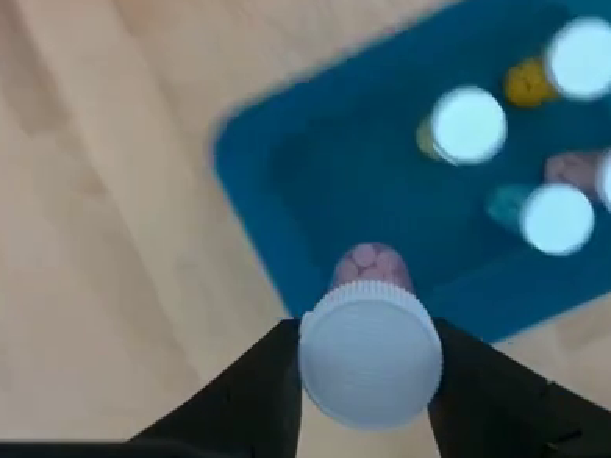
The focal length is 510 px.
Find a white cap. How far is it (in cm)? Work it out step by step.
Position in the image: (372, 350)
Edge pixels: (370, 282), (370, 429)
Apparent size = 429 - 282 = 147 px
Actual size ~ 2.7 cm
Depth = focal length * actual size / apparent size = 510 * 2.7 / 147 = 9.4 cm
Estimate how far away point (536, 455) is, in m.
0.061
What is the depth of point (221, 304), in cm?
26.3
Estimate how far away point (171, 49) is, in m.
0.240
